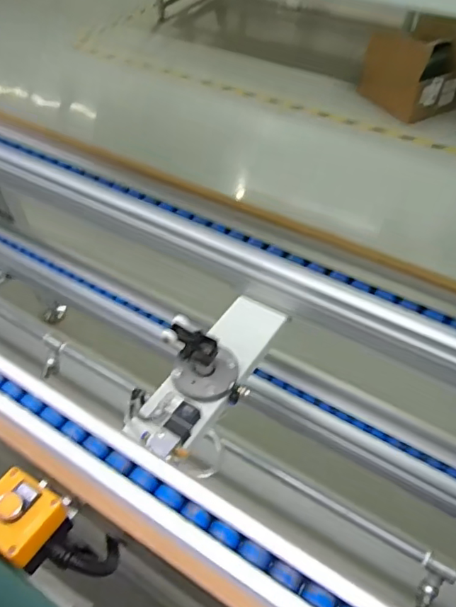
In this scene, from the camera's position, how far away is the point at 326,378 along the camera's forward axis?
3.693 feet

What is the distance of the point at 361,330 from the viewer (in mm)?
798

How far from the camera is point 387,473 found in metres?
0.989

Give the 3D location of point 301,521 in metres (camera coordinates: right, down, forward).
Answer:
(0.153, 0.452, 1.022)

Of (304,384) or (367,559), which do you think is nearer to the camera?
(367,559)

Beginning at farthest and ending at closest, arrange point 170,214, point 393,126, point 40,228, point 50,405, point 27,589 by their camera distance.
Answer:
point 393,126 → point 40,228 → point 170,214 → point 50,405 → point 27,589

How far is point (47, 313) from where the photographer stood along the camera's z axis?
1774 millimetres

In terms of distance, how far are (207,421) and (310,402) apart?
355mm

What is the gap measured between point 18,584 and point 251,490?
0.608 m

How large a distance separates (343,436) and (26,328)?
96.0cm

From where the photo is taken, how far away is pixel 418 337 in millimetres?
742

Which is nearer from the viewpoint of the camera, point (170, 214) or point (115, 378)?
point (170, 214)

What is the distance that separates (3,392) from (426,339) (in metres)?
0.591

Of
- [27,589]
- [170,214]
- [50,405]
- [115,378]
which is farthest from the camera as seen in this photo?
[115,378]

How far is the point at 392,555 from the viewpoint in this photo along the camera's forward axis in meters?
0.951

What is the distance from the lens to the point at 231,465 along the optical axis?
40.83 inches

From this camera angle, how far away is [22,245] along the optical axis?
1433 mm

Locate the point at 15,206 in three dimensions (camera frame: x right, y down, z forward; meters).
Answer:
(-0.592, -0.268, 1.427)

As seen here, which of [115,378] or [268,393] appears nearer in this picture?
[268,393]

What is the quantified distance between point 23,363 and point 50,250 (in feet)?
1.135

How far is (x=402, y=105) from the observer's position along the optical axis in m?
2.662

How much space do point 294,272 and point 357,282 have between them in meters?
0.099

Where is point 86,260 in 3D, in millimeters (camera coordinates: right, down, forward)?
(-418, -124, 1499)
